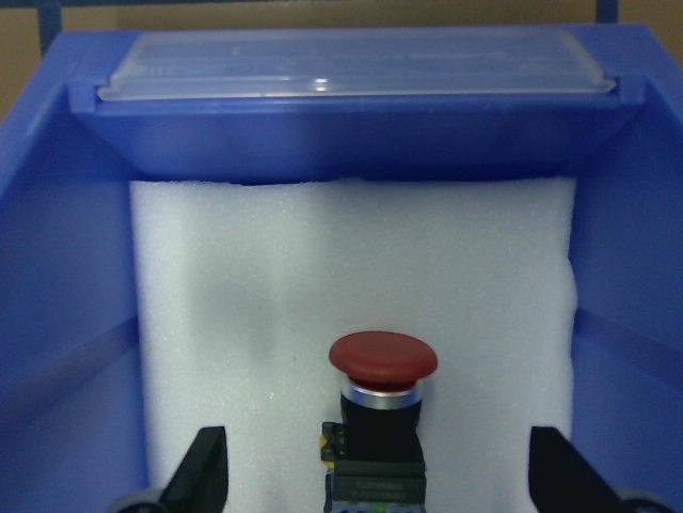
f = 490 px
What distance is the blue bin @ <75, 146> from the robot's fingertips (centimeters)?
13.3
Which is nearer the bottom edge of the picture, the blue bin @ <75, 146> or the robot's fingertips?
The robot's fingertips
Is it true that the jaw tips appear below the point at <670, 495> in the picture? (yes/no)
No
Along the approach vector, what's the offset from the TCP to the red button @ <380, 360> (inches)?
0.5
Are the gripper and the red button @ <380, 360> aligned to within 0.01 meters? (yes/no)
No
